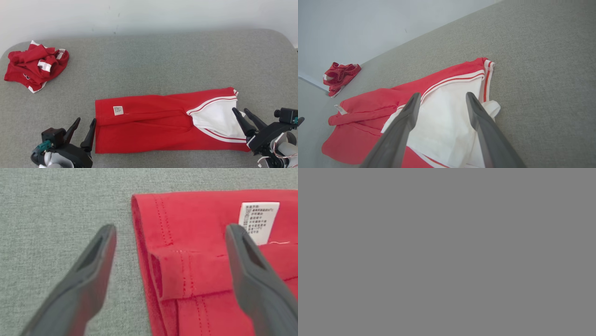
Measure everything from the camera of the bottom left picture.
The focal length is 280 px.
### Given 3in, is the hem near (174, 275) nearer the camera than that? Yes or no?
no

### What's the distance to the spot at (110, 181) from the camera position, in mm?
216

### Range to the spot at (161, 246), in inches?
6.8

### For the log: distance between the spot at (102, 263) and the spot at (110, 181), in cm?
13.8

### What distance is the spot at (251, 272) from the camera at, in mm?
81

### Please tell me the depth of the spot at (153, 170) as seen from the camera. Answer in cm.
23.3

